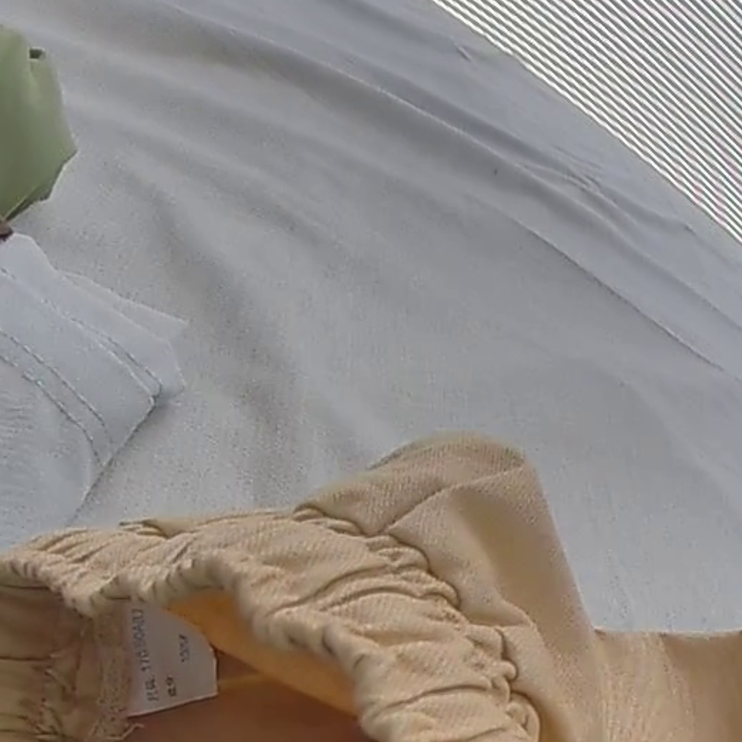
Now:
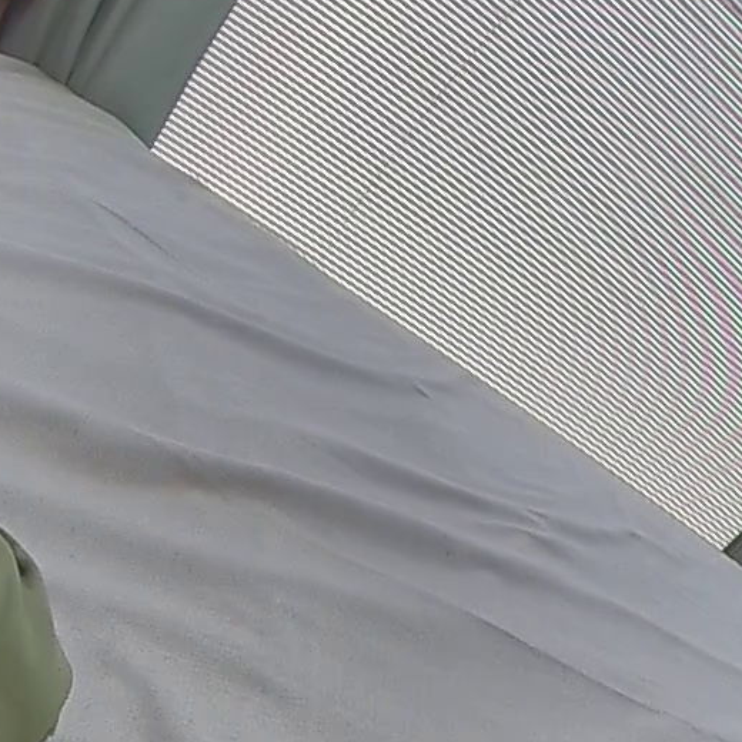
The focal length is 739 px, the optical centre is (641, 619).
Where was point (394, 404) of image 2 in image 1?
[434, 54]
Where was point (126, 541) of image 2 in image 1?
[145, 88]
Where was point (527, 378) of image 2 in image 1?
[572, 75]
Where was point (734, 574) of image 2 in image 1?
out of view
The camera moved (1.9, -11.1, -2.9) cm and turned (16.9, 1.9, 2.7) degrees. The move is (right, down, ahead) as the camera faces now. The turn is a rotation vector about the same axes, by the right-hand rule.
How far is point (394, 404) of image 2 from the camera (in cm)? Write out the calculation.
Match in image 1: (434, 54)
Lens distortion: too large to triangulate
Estimated depth ≈ 74.0 cm
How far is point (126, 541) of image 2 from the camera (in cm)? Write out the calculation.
Match in image 1: (145, 88)
Lens distortion: too large to triangulate
Estimated depth ≈ 33.6 cm
